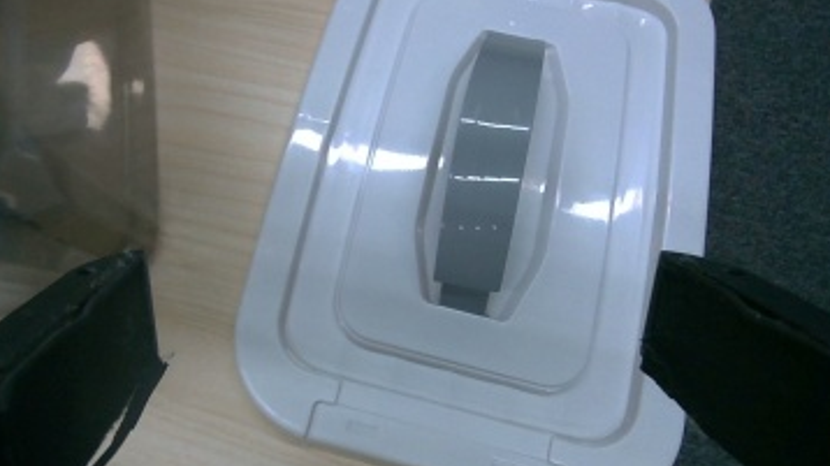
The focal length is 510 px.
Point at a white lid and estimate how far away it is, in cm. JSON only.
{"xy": [506, 399], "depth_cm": 19.2}
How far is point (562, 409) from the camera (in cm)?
19.1
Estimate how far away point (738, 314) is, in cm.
6.9
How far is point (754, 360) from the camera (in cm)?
6.7
